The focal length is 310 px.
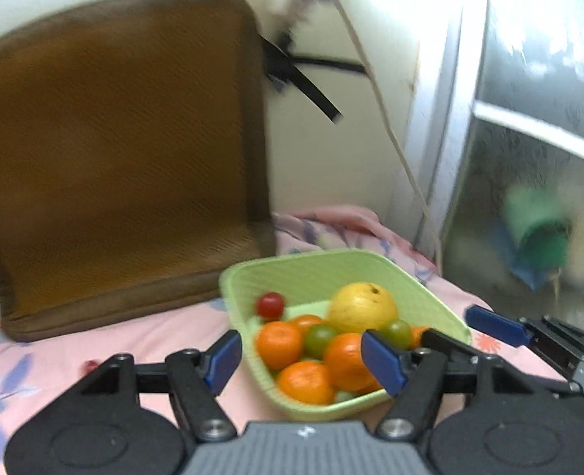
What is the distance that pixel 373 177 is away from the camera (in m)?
0.487

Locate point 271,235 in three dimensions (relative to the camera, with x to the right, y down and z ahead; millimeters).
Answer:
(-26, -3, 389)

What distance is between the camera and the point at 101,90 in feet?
0.767

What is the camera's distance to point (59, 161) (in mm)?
240

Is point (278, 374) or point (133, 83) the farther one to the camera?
point (133, 83)

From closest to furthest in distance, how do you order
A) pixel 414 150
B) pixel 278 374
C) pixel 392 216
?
pixel 278 374 < pixel 414 150 < pixel 392 216

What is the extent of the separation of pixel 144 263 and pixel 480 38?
584 mm

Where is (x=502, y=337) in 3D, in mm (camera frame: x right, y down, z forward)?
(148, 68, 172)

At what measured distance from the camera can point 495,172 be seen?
39.8cm

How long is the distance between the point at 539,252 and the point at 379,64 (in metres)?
0.370

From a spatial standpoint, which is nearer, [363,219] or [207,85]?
[207,85]

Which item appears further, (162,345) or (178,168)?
(178,168)

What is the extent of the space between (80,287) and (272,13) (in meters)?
0.372

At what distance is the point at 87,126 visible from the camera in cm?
24.2

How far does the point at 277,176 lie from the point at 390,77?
242 mm

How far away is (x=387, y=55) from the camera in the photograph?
15.52 inches

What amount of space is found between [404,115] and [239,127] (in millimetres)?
291

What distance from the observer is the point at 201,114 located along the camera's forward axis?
11.71 inches

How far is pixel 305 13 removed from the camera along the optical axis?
28.1 cm

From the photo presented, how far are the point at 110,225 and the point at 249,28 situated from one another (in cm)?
26.1

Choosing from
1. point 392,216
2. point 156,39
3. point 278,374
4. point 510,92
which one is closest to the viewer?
point 278,374

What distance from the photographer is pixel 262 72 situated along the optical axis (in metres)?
0.313

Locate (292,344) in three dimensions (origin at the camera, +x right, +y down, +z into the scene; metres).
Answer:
(0.000, 0.075, 0.207)
